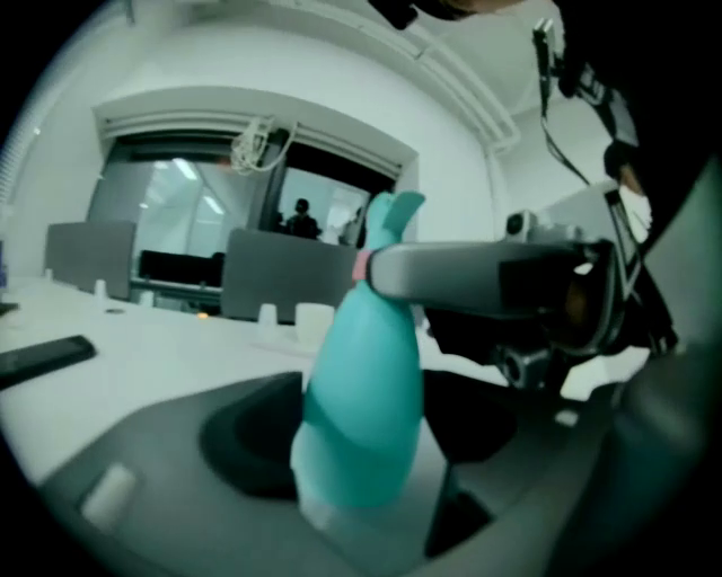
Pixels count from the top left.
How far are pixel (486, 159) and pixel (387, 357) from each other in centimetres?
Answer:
239.6 cm
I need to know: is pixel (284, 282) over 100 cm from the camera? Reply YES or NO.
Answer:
NO
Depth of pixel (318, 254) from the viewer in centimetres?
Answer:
46.4 cm
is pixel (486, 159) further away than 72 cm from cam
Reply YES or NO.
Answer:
YES
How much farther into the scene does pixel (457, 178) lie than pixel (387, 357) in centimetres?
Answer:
97.2 cm
